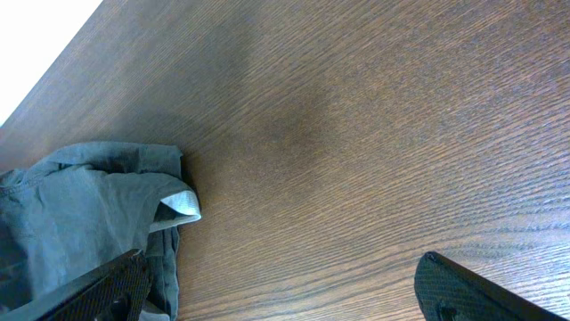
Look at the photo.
[request] pixel [528, 71] further than 100 mm from cam
Yes or no?
[reply] yes
[request] For pixel [510, 170] and pixel [305, 22], which is farther from the camera?
[reply] pixel [305, 22]
[request] Check whether the distance from the camera to pixel [476, 36] exceeds 110 mm. Yes or no?
[reply] yes
[request] Could you work out the distance between pixel [510, 170] and pixel [167, 249]? No need to be exact.
[reply] approx. 301 mm
